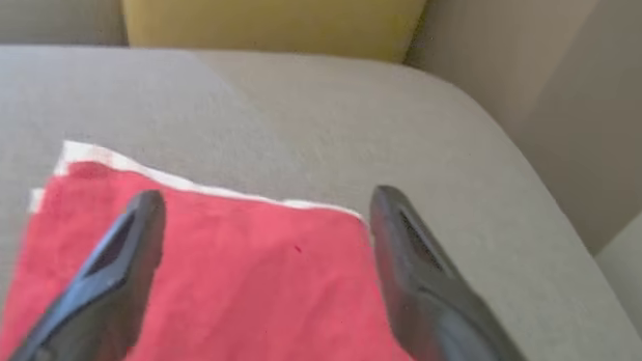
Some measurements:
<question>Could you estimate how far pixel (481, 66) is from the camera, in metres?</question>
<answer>Estimated at 0.481 m.</answer>
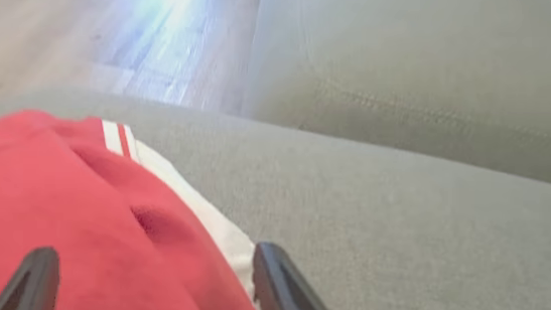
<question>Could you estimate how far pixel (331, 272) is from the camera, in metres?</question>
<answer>Estimated at 0.227 m.</answer>
